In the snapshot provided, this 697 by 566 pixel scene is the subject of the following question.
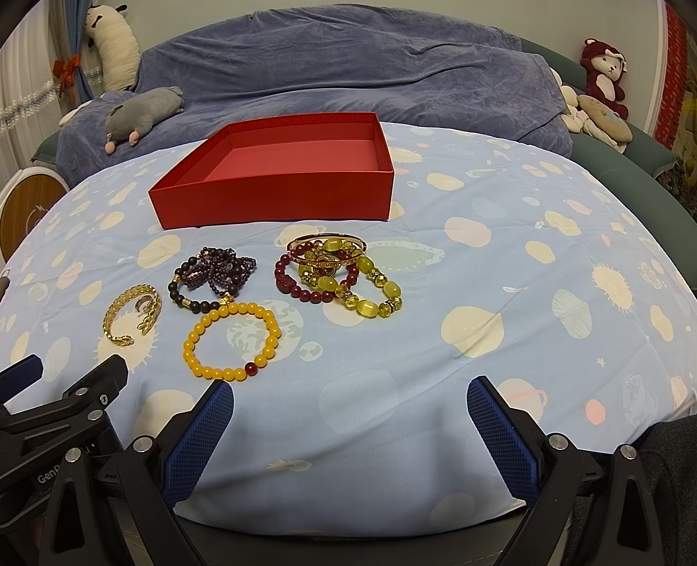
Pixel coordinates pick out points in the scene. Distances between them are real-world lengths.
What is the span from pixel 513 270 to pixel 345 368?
0.166 metres

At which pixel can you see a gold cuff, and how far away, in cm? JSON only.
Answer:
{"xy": [131, 320], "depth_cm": 18.7}

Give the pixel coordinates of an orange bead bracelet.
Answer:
(234, 341)

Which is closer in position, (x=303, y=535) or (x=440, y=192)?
(x=303, y=535)

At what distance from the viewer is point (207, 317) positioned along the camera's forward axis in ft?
0.604

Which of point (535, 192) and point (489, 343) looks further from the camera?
point (535, 192)

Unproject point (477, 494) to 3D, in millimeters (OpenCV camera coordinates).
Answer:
(66, 106, 107)

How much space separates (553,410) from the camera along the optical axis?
0.134m

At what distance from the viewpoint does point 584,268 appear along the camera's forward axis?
0.224m

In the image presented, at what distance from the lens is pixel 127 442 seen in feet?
0.393

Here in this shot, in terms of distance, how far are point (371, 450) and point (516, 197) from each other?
1.101ft

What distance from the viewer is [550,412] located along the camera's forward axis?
0.436 feet

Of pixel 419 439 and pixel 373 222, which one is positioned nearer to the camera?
pixel 419 439

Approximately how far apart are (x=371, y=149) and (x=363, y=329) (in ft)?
1.027

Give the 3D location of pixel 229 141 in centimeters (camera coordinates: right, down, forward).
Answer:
(-19.5, -23.6, 41.2)

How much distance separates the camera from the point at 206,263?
21.7 centimetres

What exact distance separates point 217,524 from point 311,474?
2.36 inches

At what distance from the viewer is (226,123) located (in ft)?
2.787

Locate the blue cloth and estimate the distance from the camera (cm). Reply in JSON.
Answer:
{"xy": [514, 277], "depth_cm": 21.4}

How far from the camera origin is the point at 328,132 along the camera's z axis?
419 mm

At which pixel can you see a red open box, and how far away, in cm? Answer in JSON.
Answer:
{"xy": [274, 184], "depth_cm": 23.8}
